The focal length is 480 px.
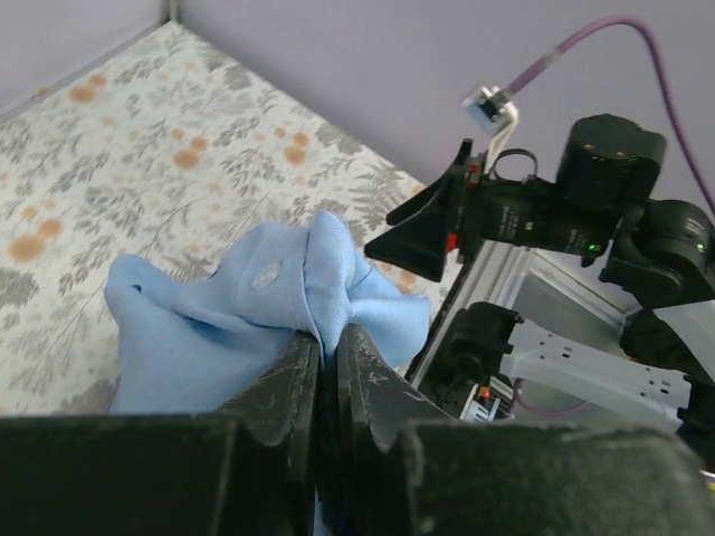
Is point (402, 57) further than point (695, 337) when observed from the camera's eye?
Yes

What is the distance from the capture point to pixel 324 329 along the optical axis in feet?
0.43

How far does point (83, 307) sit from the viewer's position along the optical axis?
60.6cm

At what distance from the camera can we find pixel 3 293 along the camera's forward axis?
586 millimetres

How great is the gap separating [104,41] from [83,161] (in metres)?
0.25

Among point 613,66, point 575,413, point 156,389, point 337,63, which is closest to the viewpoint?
point 156,389

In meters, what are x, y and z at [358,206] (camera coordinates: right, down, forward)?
(0.000, -0.105, 0.820)

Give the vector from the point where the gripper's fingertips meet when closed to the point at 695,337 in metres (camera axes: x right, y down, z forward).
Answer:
(0.299, 0.040, 0.271)

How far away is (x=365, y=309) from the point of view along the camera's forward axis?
5.91 inches

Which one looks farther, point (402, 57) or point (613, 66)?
point (402, 57)

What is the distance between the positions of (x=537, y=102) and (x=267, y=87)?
476 mm

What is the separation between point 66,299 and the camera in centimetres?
60.4

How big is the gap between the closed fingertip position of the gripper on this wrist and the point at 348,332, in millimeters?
21

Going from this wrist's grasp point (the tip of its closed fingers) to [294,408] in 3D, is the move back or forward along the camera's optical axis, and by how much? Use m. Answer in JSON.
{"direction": "back", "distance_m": 0.069}

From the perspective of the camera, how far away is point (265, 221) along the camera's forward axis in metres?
0.75

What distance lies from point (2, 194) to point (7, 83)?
173mm

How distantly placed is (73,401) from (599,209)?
1.935 ft

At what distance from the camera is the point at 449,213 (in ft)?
1.31

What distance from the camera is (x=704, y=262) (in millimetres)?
381

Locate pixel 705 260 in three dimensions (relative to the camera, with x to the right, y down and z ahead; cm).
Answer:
(27.5, -0.6, 38.4)

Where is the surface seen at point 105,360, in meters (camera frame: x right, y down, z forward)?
(-0.314, 0.115, 0.585)

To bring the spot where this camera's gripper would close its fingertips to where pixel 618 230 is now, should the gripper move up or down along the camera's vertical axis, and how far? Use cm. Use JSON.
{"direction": "up", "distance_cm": 5.0}

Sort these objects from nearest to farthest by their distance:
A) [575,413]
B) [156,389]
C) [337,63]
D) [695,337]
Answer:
1. [156,389]
2. [695,337]
3. [575,413]
4. [337,63]

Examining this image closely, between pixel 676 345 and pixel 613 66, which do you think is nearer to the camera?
pixel 613 66

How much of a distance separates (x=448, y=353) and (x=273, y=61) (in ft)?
2.01

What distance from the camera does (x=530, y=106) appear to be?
0.72 metres

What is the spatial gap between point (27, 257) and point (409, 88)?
0.62 m
